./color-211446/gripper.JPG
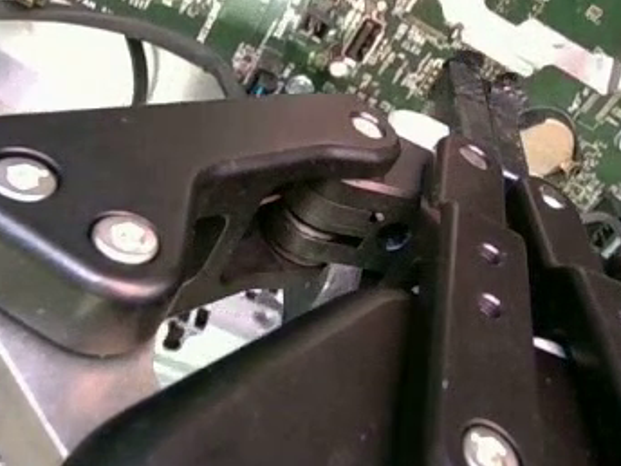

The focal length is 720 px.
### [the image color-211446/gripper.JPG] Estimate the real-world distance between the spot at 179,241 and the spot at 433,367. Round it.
Between the spot at 179,241 and the spot at 433,367, the distance is 1 inch.

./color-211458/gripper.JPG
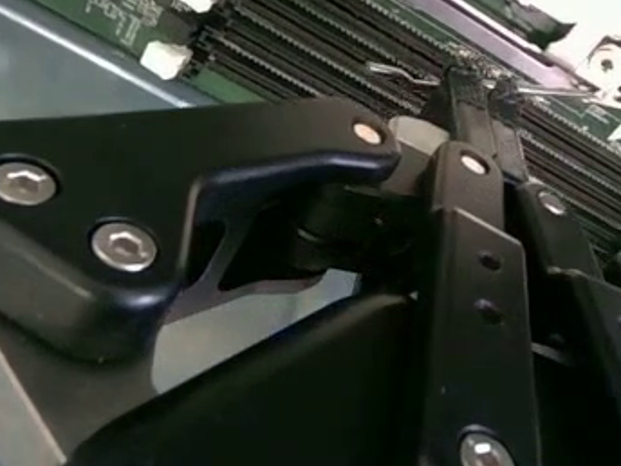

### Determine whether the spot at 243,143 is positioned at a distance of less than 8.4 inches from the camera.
Yes

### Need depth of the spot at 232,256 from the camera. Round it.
Relative to the camera, the spot at 232,256 sits at a depth of 4 inches.

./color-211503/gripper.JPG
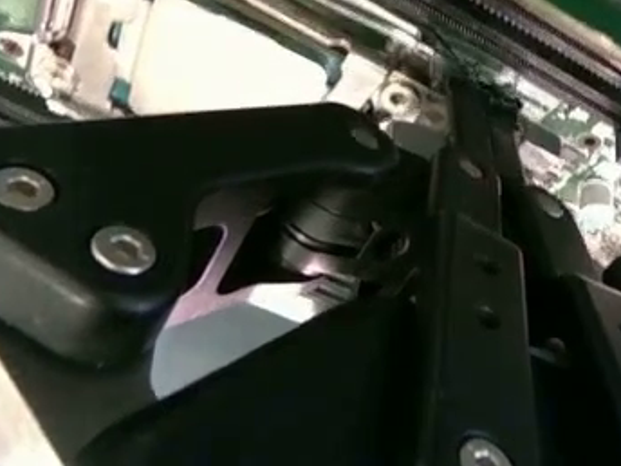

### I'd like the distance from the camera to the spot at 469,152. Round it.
Along the camera's viewing axis, the spot at 469,152 is 5 inches out.

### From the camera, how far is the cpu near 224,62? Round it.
The range from the camera to the cpu near 224,62 is 6 inches.

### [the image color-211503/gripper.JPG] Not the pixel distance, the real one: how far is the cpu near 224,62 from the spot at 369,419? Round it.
distance from the cpu near 224,62 to the spot at 369,419 is roughly 4 inches

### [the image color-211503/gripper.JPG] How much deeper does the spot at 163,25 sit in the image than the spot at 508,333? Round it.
From the viewpoint, the spot at 163,25 is farther than the spot at 508,333 by approximately 3 inches.

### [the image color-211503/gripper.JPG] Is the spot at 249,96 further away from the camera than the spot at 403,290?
Yes

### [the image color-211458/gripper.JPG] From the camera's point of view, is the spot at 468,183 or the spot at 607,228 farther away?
Of the spot at 607,228 and the spot at 468,183, the more remote from the camera is the spot at 607,228.

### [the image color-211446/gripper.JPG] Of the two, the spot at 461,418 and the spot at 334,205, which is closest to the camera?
From the camera's viewpoint, the closer of the spot at 461,418 and the spot at 334,205 is the spot at 461,418.

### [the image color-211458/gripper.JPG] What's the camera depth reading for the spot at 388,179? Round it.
The camera sees the spot at 388,179 at a depth of 4 inches.

